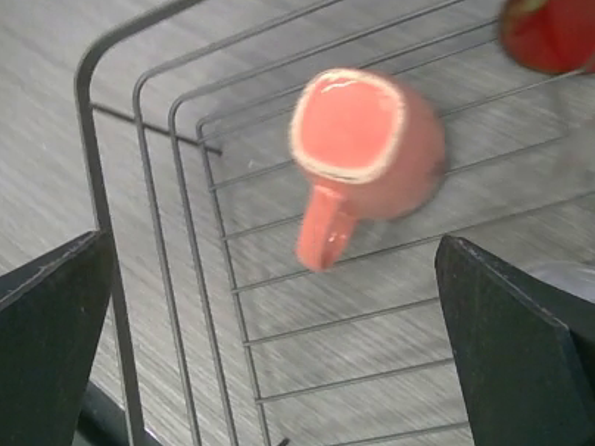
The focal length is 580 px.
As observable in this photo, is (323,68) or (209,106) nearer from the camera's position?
(323,68)

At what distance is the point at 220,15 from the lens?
362 mm

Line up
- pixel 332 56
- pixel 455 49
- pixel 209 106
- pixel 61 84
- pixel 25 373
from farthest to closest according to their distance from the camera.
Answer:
pixel 61 84, pixel 209 106, pixel 332 56, pixel 455 49, pixel 25 373

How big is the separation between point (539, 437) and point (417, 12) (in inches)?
10.89

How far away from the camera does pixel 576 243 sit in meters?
0.29

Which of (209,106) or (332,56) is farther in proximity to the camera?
(209,106)

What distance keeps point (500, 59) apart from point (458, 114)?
37 millimetres

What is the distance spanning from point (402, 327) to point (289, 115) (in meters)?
0.14

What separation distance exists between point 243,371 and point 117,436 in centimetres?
9.8

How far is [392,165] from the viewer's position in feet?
0.72

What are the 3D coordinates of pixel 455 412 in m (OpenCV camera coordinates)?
(0.082, 0.098, 0.308)

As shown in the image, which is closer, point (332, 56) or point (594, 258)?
point (594, 258)

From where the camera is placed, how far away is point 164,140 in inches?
14.54

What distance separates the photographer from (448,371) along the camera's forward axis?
310mm

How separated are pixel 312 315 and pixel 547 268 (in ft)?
0.41

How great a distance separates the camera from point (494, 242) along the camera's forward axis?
307 millimetres

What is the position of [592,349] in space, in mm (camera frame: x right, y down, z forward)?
(39, 17, 78)

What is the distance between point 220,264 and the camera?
0.35 meters

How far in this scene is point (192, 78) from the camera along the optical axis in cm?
36.6

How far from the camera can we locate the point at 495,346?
0.366ft

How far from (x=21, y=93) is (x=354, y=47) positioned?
24.5cm

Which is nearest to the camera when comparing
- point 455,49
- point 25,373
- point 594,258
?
point 25,373

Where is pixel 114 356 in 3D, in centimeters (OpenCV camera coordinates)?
(-11.7, 8.5, 37.0)
